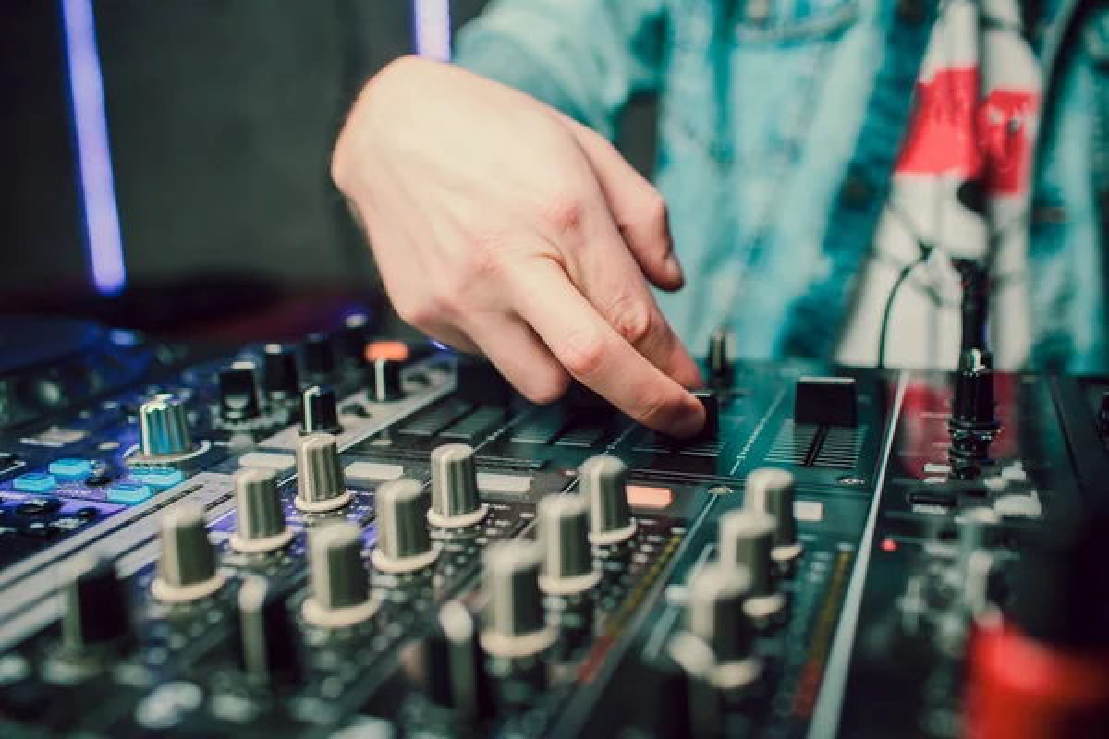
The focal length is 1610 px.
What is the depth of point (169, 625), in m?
0.280
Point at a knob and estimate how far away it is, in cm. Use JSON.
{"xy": [723, 623], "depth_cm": 25.7}
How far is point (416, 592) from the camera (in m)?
0.288
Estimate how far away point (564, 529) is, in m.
0.283
